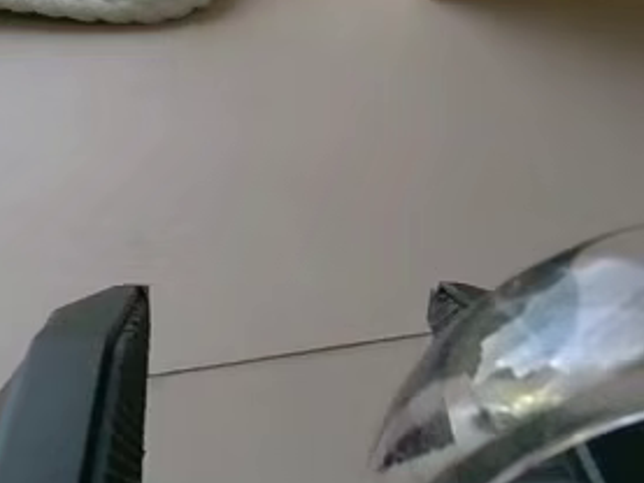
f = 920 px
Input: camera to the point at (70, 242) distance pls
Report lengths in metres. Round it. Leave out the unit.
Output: 0.20
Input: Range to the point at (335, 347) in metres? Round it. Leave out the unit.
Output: 0.18
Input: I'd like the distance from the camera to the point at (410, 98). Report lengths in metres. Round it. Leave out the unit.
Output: 0.26
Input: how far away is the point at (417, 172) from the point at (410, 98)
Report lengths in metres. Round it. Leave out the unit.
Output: 0.04
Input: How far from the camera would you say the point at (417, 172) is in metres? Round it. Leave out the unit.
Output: 0.23
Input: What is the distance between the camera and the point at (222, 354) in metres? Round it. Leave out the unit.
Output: 0.18
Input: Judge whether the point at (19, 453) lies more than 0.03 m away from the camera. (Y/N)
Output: Y
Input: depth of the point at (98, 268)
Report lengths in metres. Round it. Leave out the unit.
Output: 0.19
